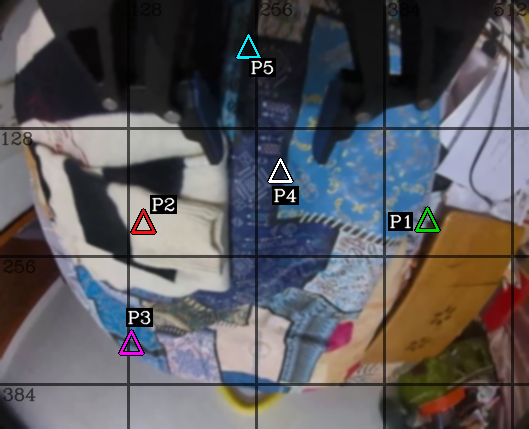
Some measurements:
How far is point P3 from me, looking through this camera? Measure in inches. From where the picture was taken, point P3 is about 19.6 in away.
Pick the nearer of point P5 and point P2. Of point P2 and point P5, the one nearer the lens is point P5.
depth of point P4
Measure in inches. The depth of point P4 is 7.8 in.
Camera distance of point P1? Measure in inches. The camera sees point P1 at a depth of 11.7 in.
